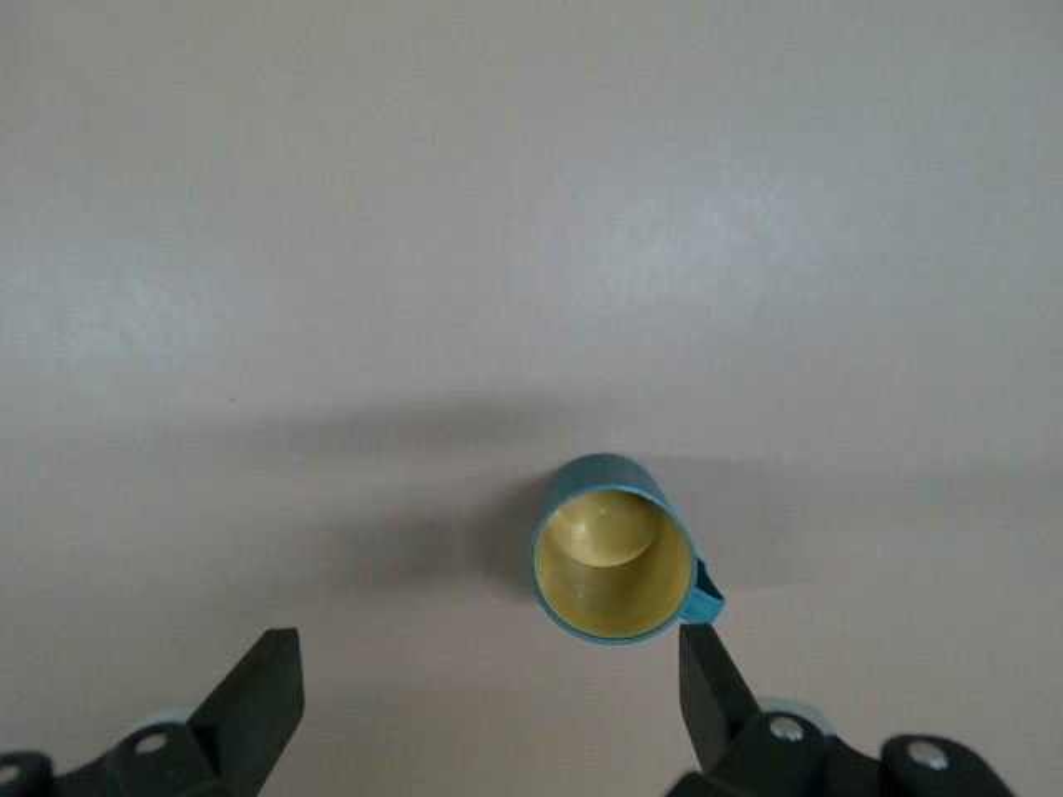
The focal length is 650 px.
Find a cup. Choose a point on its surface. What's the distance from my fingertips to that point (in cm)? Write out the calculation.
Where the fingertips would meet: at (493, 635), depth ≈ 16.4 cm
Cup: at (618, 572), depth ≈ 40.2 cm
Ahead = object depth − fingertip depth = 40.2 − 16.4 = 23.8 cm
Right of the fingertips ≈ 6.3 cm
Down from the fingertips ≈ 4.7 cm
Total distance = √(ahead² + right² + down²) = √(23.8² + 6.3² + 4.7²) = 25.1 cm
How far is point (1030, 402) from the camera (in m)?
0.381
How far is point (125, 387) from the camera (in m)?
0.417
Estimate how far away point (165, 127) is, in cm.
39.5
